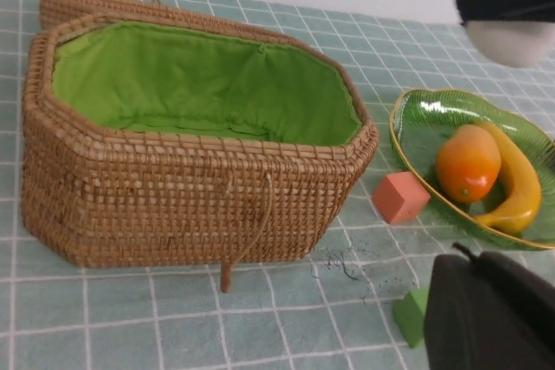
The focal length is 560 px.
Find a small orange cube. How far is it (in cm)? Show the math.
Position in the image: (400, 198)
Opposite edges: (383, 177), (415, 216)
Span in pixels = sqrt((415 - 383)^2 + (216 - 177)^2) = 50 px
Actual span: about 5.2 cm
Depth = focal length * actual span / span in pixels = 560 * 5.2 / 50 = 58.2 cm
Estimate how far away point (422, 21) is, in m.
0.97
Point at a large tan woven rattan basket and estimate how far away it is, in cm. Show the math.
Position in the image: (140, 198)
Opposite edges: (22, 117), (358, 178)
Span in pixels = sqrt((358 - 22)^2 + (178 - 117)^2) = 341 px
Actual span: about 24.2 cm
Depth = focal length * actual span / span in pixels = 560 * 24.2 / 341 = 39.7 cm
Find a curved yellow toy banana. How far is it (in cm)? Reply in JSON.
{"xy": [513, 215], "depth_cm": 57.3}
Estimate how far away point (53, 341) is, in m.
0.39
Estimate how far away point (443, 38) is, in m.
0.96
